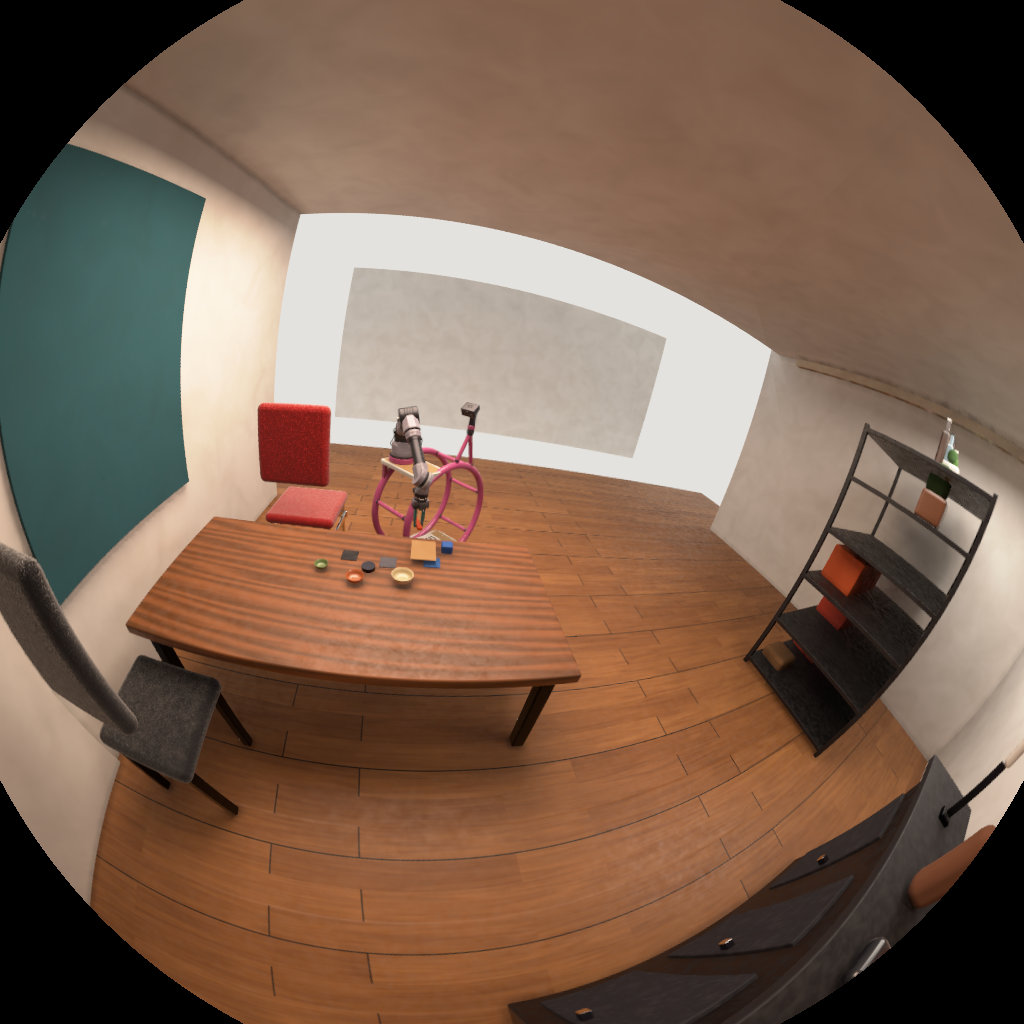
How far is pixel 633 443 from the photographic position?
27.398 feet

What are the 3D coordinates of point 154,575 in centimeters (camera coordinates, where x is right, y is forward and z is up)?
(-215.1, 127.6, -38.2)

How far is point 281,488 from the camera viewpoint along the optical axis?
3484mm

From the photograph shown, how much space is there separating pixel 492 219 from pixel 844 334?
3383mm

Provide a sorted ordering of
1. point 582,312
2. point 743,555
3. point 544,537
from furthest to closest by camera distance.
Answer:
point 582,312
point 743,555
point 544,537

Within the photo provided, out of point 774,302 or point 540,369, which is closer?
point 774,302

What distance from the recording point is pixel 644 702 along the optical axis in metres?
1.978

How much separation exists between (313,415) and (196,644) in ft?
4.798

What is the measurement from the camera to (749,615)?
3089 mm

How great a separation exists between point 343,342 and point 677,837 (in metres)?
8.284

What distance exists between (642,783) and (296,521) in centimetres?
277.4

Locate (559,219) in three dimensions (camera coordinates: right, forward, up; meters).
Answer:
(0.382, 2.092, 2.352)

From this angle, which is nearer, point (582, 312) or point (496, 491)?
point (496, 491)

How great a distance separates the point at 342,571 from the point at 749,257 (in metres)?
3.249

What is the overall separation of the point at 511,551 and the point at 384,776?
1.408m

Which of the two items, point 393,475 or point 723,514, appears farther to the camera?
point 723,514

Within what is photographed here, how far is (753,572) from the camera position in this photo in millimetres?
4054

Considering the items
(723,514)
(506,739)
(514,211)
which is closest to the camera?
(506,739)

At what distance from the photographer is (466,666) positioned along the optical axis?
118.5 cm

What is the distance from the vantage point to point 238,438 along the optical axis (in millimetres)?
2289

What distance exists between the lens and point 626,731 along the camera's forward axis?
5.762ft

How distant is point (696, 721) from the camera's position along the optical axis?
1842mm

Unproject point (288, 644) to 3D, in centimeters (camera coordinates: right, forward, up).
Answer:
(-82.3, 103.6, -48.8)
